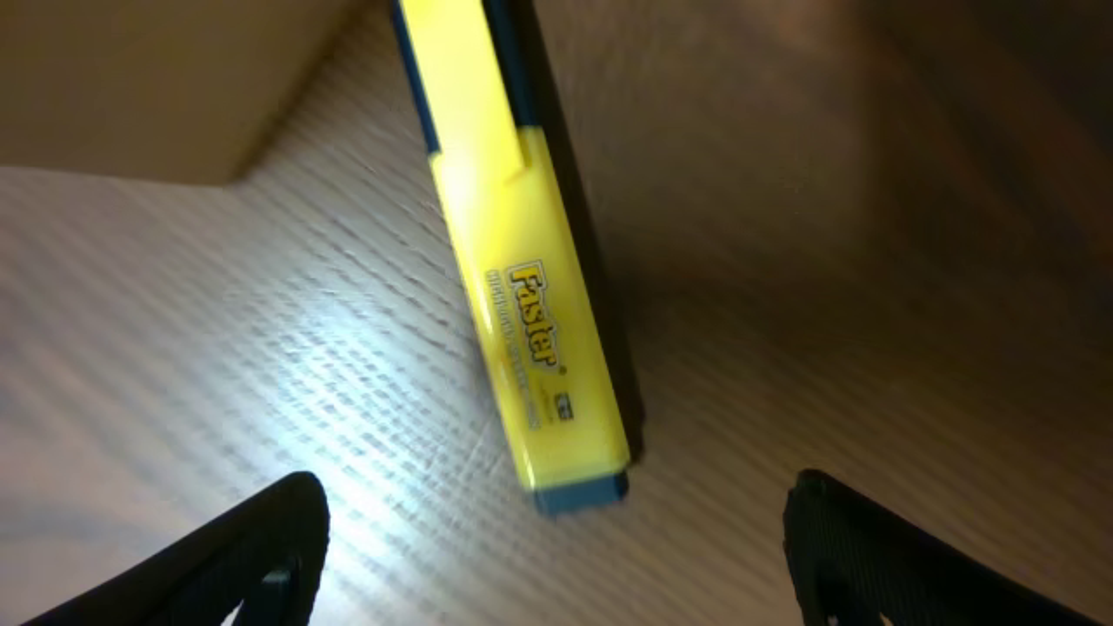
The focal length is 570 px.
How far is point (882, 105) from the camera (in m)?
0.12
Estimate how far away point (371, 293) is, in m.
0.14
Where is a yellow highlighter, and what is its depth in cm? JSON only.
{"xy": [458, 35], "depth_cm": 11.2}
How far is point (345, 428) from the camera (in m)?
0.14
